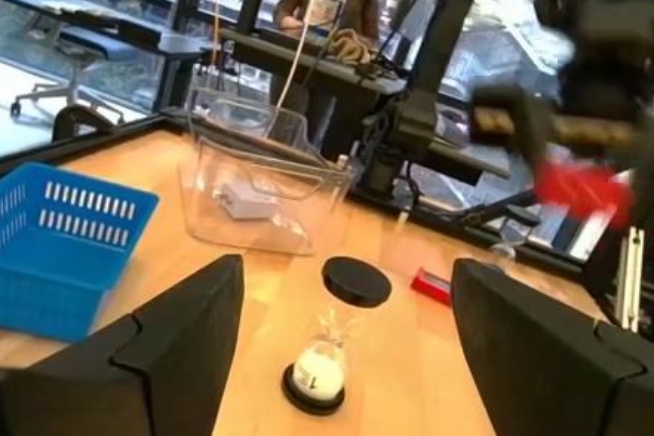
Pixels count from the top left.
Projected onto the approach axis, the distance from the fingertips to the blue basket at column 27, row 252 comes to 9.6 in.
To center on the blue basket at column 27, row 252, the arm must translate left.
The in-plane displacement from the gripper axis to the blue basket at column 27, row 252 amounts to 9.0 in left and 4.7 in down.
